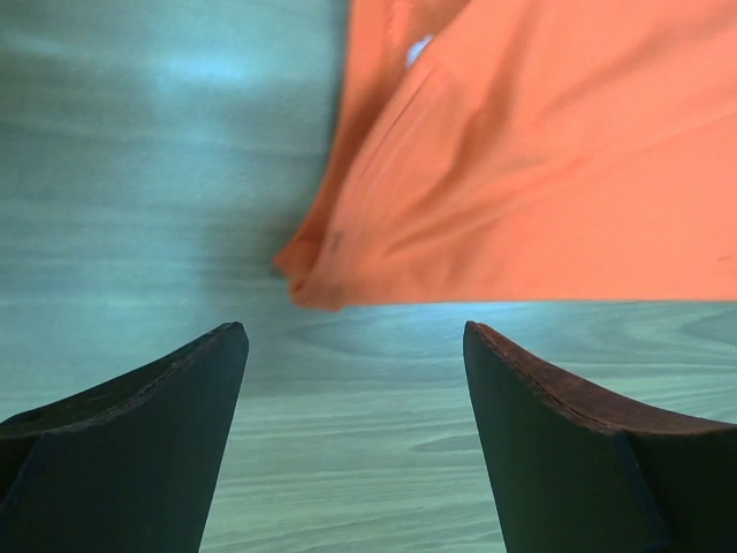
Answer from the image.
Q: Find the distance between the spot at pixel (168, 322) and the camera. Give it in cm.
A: approximately 19.0 cm
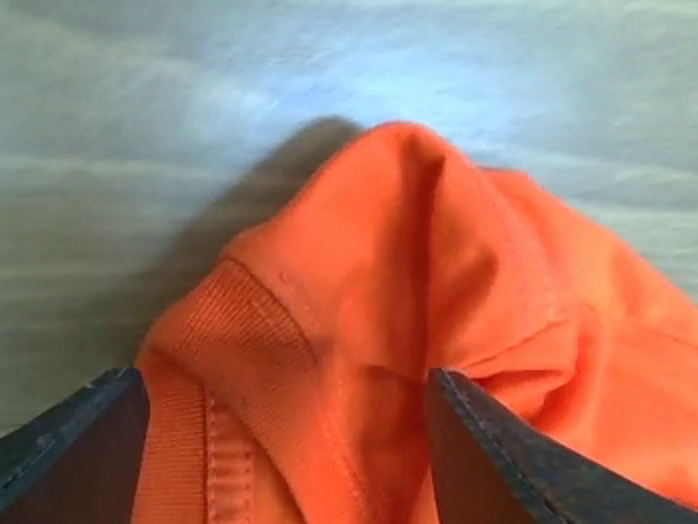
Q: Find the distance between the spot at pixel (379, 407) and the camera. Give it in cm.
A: approximately 17.8 cm
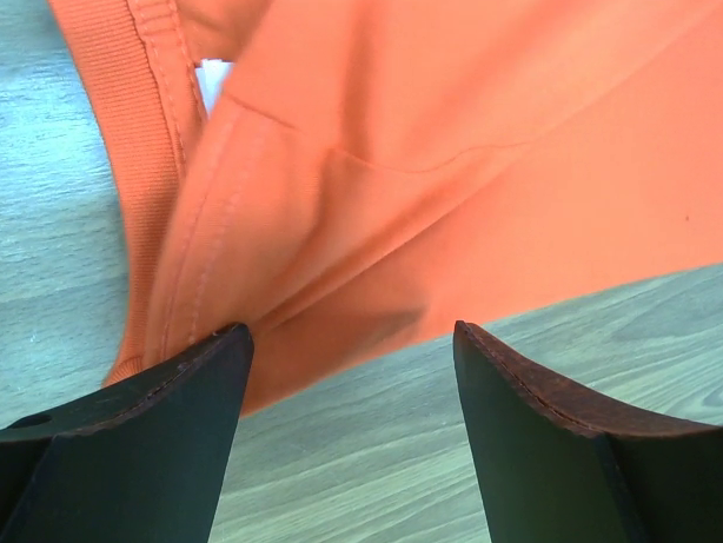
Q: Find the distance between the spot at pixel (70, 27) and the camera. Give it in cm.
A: approximately 11.0 cm
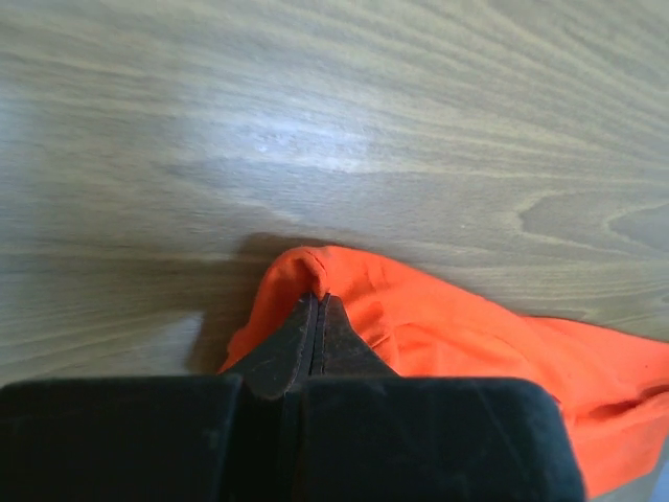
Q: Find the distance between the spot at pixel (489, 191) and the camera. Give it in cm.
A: approximately 21.3 cm
